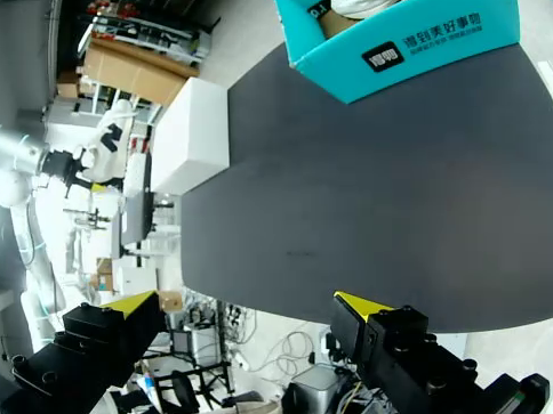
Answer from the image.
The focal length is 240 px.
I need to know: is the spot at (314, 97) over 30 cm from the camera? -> Yep
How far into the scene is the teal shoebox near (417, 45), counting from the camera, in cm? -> About 24.8 cm
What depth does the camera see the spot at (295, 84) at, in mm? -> About 535 mm
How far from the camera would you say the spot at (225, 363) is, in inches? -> About 72.3 in
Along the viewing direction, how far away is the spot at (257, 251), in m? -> About 0.589 m
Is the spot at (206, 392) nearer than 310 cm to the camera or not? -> Yep
